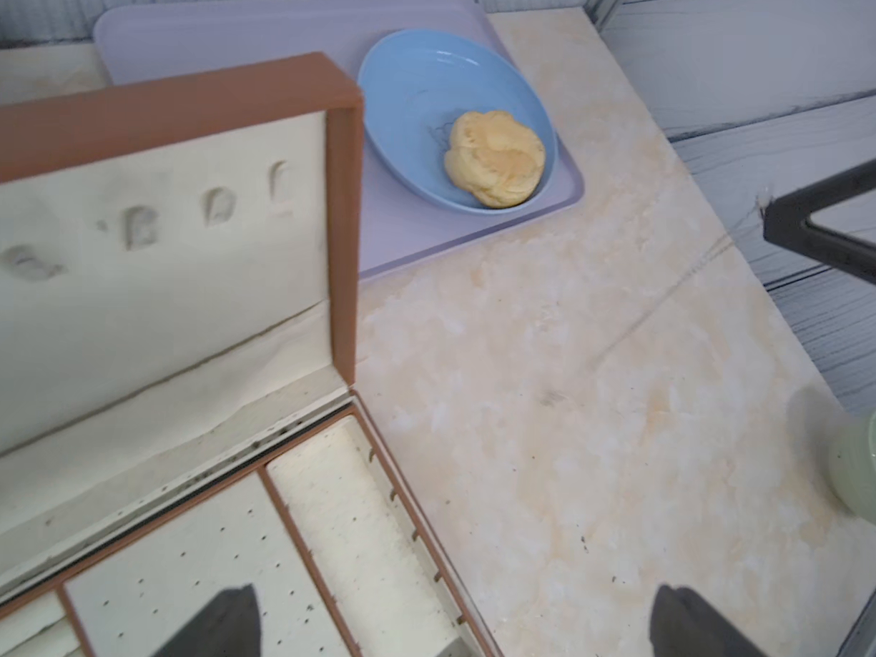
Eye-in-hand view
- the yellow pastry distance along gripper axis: 14.8 inches
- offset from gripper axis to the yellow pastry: right 1.8 inches, up 0.9 inches
